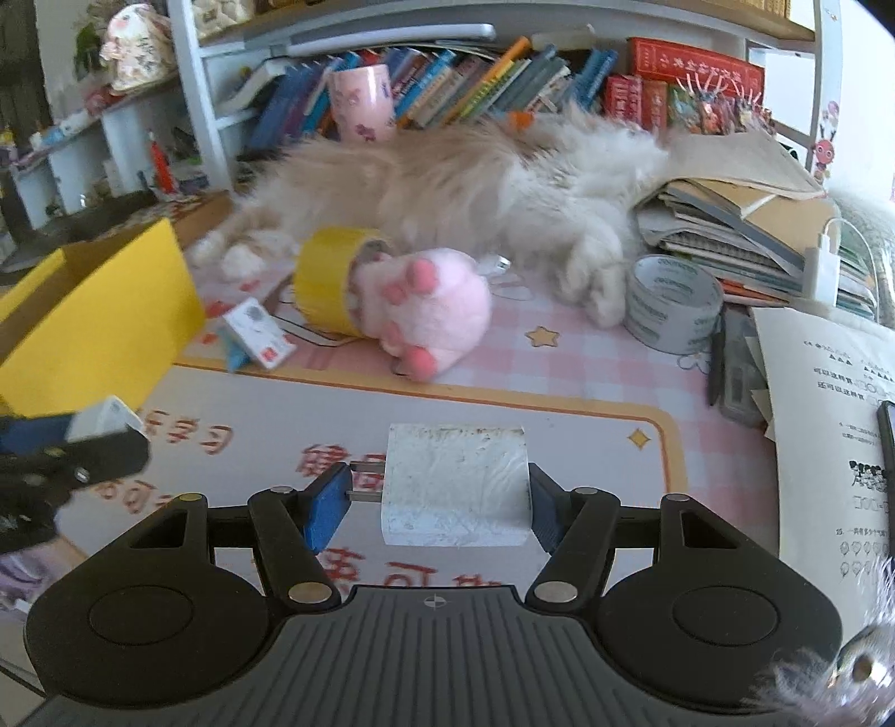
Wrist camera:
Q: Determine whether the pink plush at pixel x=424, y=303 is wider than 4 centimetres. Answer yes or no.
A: Yes.
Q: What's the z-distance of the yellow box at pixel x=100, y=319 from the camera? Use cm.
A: 24.1 centimetres.
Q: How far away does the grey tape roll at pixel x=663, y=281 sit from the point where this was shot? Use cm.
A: 30.4 centimetres.
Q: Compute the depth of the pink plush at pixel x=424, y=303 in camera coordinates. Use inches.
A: 9.9 inches.
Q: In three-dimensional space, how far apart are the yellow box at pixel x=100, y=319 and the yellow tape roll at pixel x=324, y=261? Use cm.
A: 18.3 centimetres.
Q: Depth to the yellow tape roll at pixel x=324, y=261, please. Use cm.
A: 26.8 centimetres.
